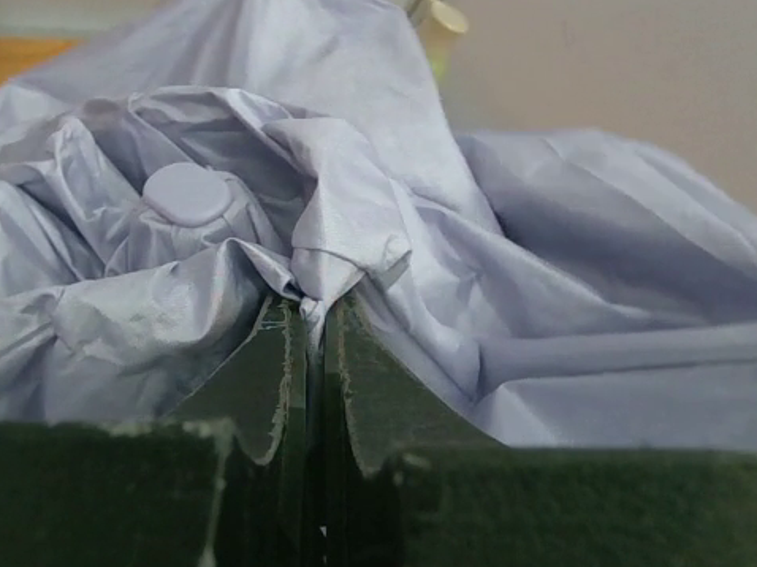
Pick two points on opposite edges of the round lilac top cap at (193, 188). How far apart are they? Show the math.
Real size ≈ 1.5 cm
Edge pixels: (165, 217), (211, 171)
Size in the image = √((211 − 165)² + (217 − 171)²) = 65 px
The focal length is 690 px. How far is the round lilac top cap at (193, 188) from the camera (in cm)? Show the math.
Distance = focal length × real size ÷ size in the image = 690 × 1.5 ÷ 65 = 15.9 cm
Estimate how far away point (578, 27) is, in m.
0.826
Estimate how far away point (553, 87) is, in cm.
86.4
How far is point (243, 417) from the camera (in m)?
0.078
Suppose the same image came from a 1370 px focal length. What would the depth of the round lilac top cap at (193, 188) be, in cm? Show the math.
Distance = focal length × real size ÷ size in the image = 1370 × 1.5 ÷ 65 = 31.6 cm
